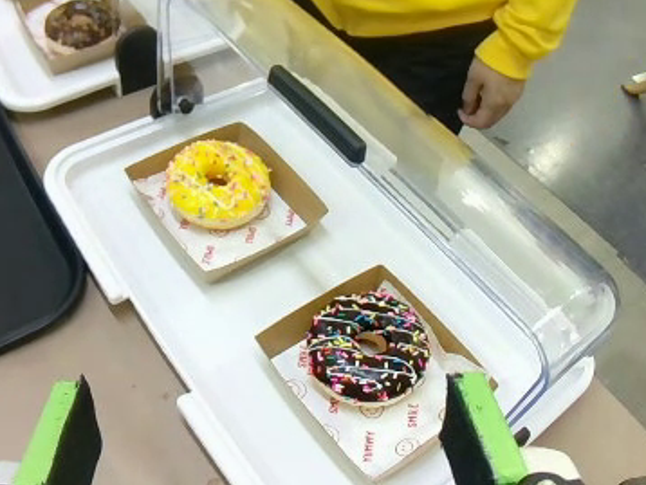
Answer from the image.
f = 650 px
Suppose the chocolate donut @ (80, 26) gets bumped leftward in the photo. Does that move it toward the centre?
No
Which way in the image should the yellow donut @ (215, 181) be dragged so it ends up nearer the chocolate donut @ (80, 26), left or right?
Left
A graduated filter darkens the photo progressively toward its top edge. Which of the chocolate donut @ (80, 26) or the yellow donut @ (215, 181) gets darkened more?
The chocolate donut
